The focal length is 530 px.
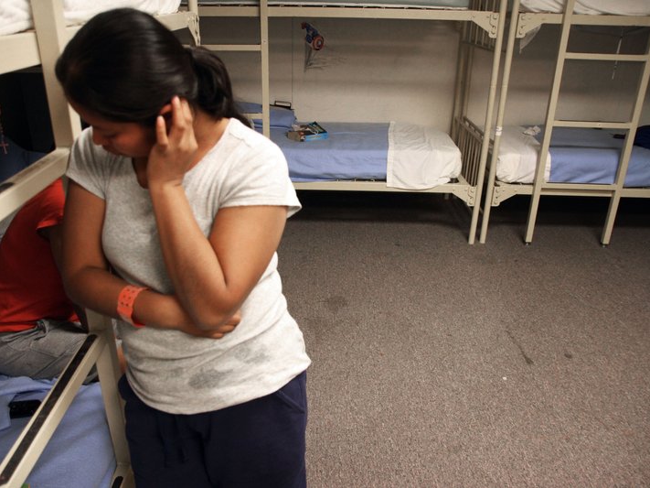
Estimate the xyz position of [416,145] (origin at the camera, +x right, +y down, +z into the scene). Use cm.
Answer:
(53, -57, 311)

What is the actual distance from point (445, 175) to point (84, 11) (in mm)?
2294

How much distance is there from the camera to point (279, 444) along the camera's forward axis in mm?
972

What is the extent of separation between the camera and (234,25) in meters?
3.61

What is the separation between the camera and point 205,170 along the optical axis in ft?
2.72

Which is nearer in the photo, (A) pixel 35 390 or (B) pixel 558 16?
(A) pixel 35 390

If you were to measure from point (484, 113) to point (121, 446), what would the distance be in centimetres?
338

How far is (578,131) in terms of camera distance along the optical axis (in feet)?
11.8

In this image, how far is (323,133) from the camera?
10.7 ft

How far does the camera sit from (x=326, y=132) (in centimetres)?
332

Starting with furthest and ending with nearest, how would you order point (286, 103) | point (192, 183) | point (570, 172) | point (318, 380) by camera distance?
point (286, 103) → point (570, 172) → point (318, 380) → point (192, 183)

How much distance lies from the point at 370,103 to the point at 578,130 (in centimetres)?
142

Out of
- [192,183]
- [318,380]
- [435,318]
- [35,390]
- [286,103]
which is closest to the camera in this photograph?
[192,183]

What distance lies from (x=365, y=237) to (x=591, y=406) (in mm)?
1595

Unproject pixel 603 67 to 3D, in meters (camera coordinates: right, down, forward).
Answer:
(1.95, -1.23, 3.76)

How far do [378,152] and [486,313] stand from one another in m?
1.09

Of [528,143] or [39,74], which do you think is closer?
[39,74]

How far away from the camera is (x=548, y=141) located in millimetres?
2886

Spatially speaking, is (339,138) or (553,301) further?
(339,138)

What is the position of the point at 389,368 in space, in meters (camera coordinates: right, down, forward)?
(0.25, 0.49, 2.10)

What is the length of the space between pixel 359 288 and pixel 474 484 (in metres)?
1.18

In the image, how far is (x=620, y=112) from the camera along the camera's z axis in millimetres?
3876

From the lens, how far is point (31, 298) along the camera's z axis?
1.43 m
